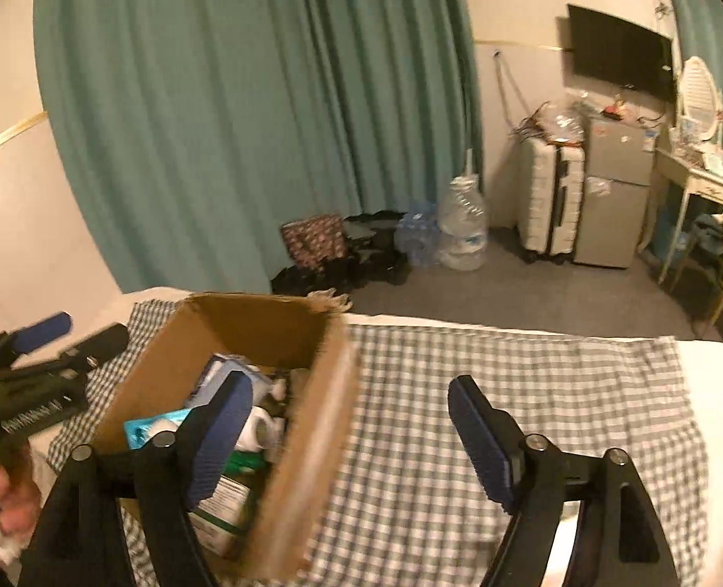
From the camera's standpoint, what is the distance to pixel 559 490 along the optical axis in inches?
2.23

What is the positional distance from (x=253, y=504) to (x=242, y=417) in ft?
0.556

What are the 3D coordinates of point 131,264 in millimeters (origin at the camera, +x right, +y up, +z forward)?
(-699, 87, 773)

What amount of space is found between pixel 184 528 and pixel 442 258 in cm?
155.0

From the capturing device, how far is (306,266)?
1549 mm

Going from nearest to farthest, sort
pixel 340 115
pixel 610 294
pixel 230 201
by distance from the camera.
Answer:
pixel 230 201 → pixel 610 294 → pixel 340 115

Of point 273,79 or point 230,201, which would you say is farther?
point 273,79

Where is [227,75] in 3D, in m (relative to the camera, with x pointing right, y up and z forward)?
(-0.520, 0.861, 0.940)

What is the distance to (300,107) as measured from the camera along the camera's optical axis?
1.455m

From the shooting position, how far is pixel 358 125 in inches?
68.25

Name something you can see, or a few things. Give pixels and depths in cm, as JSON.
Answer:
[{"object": "checked cloth", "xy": [505, 384], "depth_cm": 34.8}, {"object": "small fridge", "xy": [612, 196], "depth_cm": 109.0}]

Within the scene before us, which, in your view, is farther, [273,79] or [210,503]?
[273,79]

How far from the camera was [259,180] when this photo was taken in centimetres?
126.8

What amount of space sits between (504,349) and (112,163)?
98.9 centimetres

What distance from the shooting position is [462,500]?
0.256m

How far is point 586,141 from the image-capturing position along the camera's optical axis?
1.040 meters

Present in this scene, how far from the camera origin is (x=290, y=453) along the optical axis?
20.1cm

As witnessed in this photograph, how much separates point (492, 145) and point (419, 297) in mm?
988
